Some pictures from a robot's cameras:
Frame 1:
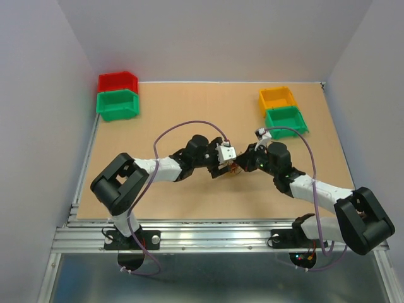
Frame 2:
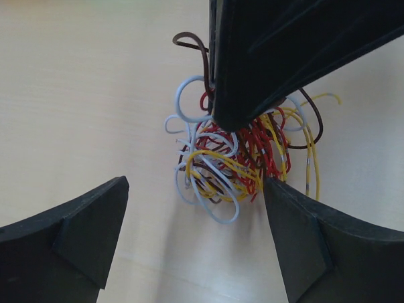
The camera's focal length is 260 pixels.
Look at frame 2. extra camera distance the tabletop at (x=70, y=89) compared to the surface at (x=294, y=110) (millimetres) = 68
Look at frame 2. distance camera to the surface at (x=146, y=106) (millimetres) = 240
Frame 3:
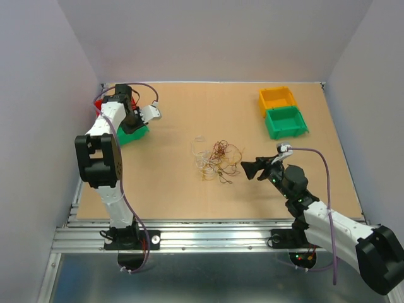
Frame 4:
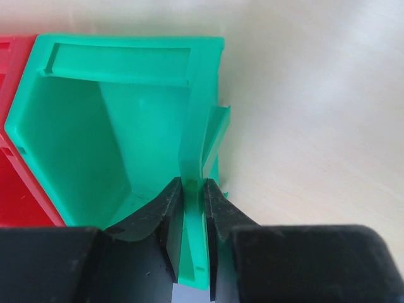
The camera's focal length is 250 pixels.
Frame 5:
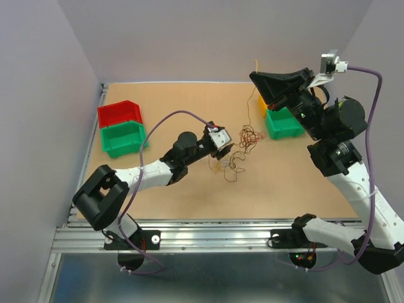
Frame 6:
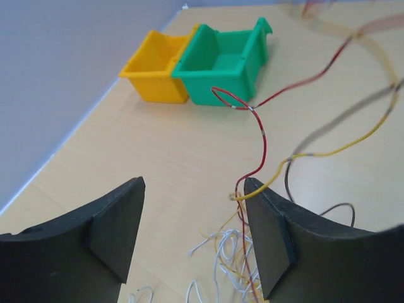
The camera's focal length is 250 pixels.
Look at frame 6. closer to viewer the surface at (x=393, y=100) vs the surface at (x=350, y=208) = surface at (x=350, y=208)
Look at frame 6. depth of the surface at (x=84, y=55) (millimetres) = 522
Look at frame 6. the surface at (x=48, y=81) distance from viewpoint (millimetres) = 480
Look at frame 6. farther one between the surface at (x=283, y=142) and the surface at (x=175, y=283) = surface at (x=283, y=142)
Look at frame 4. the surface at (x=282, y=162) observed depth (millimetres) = 212
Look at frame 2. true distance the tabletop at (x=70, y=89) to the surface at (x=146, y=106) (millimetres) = 90
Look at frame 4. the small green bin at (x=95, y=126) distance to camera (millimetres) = 212
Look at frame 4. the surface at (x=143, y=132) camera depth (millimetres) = 227
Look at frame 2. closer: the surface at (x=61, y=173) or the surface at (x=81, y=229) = surface at (x=81, y=229)
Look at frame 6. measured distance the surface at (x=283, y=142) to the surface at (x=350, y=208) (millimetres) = 123
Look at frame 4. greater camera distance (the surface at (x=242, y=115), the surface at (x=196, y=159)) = surface at (x=242, y=115)
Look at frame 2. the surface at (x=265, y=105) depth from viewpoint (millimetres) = 102
